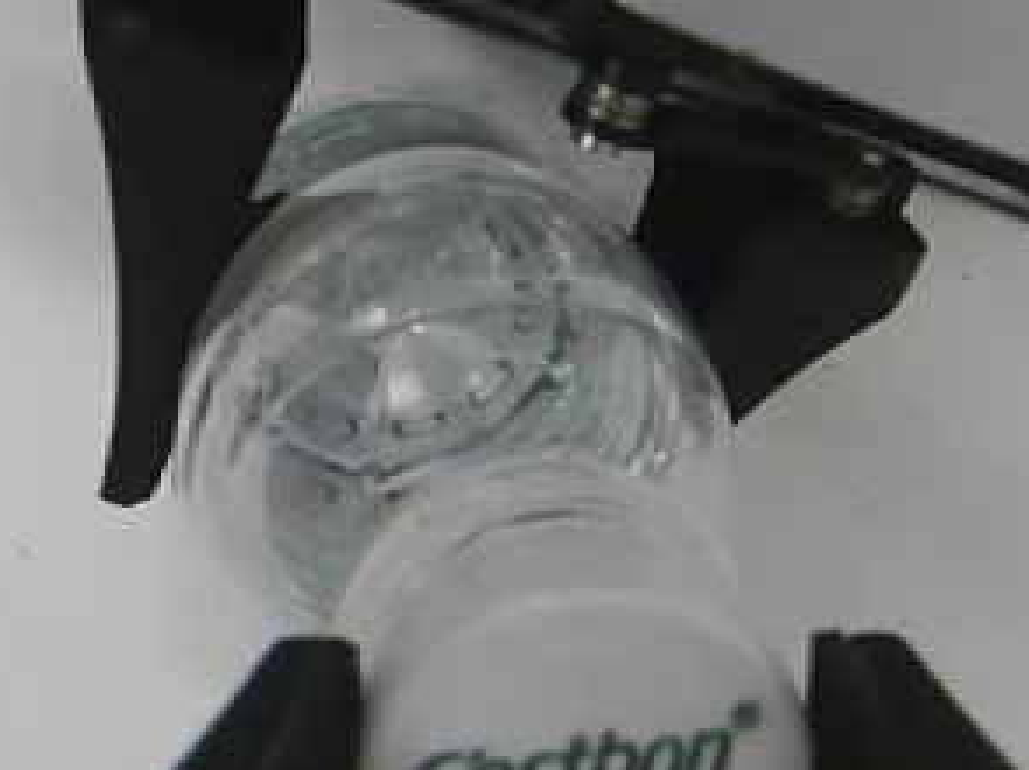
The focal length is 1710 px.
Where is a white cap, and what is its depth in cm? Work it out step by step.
Pixel: (586, 736)
Edges: (365, 753), (801, 720)
Size in pixels = √((801 − 365)² + (753 − 720)²) = 437 px
Actual size ≈ 2.8 cm
Depth = focal length × actual size / size in pixels = 1710 × 2.8 / 437 = 11.0 cm
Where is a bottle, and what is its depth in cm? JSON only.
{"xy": [453, 432], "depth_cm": 16.7}
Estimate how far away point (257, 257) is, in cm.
18.4
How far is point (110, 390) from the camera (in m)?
0.276
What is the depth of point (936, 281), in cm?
29.7
